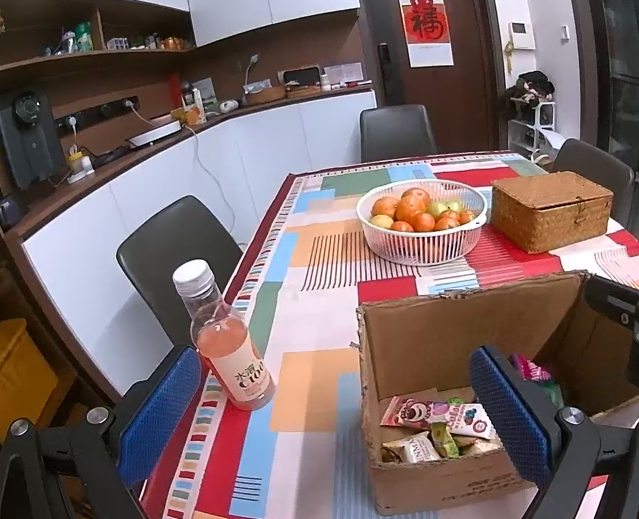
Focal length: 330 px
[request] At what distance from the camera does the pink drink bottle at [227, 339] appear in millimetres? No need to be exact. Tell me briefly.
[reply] Around 326 mm.
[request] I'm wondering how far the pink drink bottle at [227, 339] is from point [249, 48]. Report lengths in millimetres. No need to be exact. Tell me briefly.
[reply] Around 2179 mm, point to point.
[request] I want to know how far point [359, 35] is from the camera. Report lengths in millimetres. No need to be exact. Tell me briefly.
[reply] Somewhere near 1770 mm.
